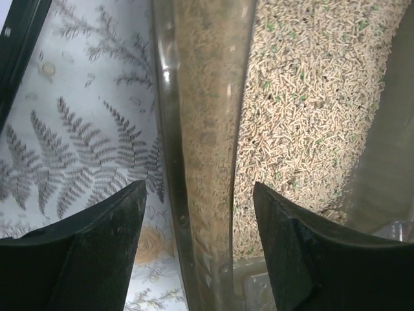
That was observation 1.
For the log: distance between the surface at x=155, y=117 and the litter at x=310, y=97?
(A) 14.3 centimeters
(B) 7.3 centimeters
(A) 14.3 centimeters
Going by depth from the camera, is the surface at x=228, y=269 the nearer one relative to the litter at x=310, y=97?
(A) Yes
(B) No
(A) Yes
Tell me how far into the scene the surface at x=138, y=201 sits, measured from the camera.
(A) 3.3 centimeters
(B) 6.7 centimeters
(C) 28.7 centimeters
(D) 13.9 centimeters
(D) 13.9 centimeters
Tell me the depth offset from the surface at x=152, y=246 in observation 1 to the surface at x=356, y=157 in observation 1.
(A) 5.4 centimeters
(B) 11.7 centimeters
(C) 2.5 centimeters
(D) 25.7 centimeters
(A) 5.4 centimeters
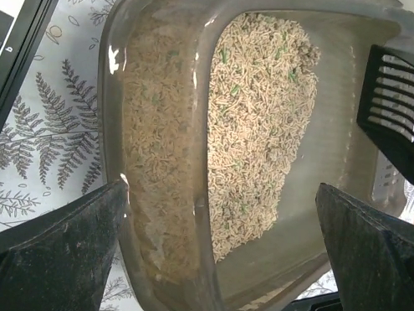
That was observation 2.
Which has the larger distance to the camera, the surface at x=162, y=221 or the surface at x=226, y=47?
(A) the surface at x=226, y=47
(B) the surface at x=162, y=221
(A) the surface at x=226, y=47
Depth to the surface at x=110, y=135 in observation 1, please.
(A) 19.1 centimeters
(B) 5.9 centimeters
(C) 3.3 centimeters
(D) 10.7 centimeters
(A) 19.1 centimeters
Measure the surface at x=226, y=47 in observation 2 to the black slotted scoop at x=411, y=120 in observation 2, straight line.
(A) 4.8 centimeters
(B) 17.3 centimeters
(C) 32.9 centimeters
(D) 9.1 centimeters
(B) 17.3 centimeters
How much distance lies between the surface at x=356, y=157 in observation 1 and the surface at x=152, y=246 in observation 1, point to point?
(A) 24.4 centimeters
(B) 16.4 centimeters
(A) 24.4 centimeters
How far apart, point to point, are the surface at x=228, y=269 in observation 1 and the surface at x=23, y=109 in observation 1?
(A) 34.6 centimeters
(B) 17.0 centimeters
(B) 17.0 centimeters
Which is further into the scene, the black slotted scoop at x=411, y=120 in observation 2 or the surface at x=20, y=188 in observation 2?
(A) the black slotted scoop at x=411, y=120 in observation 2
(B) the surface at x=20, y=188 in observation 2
(A) the black slotted scoop at x=411, y=120 in observation 2
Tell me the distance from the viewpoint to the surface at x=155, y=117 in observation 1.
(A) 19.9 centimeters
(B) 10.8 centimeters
(A) 19.9 centimeters
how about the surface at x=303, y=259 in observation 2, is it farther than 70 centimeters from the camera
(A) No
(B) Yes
(A) No
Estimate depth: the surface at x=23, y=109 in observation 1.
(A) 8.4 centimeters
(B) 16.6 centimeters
(B) 16.6 centimeters
